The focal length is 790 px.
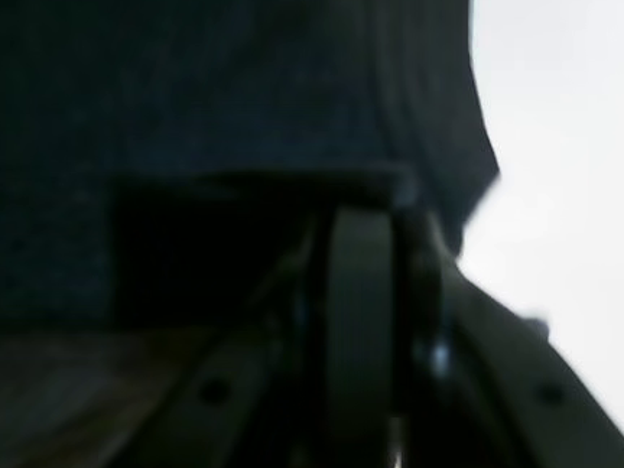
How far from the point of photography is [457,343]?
9.2cm

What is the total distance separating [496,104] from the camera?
210 millimetres

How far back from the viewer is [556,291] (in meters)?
0.224

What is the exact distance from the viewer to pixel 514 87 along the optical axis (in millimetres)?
210

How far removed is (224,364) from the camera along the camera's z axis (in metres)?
0.090

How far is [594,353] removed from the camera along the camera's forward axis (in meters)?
0.231

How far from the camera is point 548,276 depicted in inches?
8.77

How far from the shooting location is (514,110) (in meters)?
0.211
